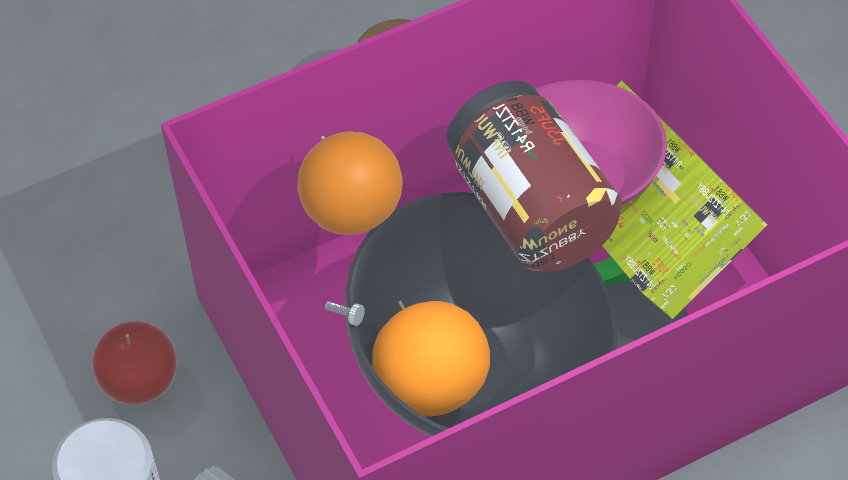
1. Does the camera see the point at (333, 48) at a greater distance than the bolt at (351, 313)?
Yep
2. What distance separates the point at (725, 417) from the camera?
Approx. 4.4 feet
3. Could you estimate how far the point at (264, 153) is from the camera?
Approx. 4.5 feet
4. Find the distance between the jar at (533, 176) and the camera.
Approx. 4.1 feet
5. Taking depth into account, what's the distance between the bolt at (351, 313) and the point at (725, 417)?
Approx. 0.9 feet
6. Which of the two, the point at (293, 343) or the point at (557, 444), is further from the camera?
The point at (293, 343)
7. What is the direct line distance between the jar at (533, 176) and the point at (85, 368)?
Approx. 1.3 feet
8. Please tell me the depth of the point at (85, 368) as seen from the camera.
Approx. 4.7 feet
